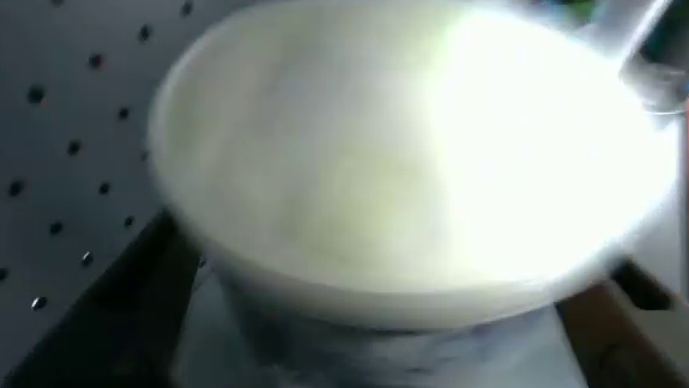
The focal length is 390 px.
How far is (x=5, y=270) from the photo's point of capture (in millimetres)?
159

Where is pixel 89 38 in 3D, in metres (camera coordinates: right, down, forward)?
(-0.103, -0.063, 0.160)

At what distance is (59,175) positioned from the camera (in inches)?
6.52

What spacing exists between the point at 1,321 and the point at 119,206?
0.067 m

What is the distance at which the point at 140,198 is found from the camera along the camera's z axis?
207 millimetres

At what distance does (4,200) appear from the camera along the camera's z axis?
15.0 cm

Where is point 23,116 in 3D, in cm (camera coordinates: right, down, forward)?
(-12.1, -2.9, 14.7)

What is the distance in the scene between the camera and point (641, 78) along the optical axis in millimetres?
376

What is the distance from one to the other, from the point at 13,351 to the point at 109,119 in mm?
113

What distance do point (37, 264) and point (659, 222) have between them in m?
0.387

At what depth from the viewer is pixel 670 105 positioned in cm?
38.0

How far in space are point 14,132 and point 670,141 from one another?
1.500 ft

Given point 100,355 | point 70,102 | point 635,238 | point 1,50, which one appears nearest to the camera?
point 100,355

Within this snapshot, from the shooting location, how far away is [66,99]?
0.521 ft

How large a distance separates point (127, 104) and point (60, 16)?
0.045 m

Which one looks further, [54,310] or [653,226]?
[653,226]

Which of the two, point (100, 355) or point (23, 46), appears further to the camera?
point (23, 46)

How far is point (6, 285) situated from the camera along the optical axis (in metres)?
0.160

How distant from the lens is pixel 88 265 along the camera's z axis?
0.192 meters

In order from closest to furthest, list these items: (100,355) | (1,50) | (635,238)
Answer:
(100,355), (1,50), (635,238)

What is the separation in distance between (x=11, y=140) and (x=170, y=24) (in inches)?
3.44

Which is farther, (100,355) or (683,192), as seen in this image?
(683,192)

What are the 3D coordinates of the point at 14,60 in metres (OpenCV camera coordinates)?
(-0.117, -0.047, 0.139)
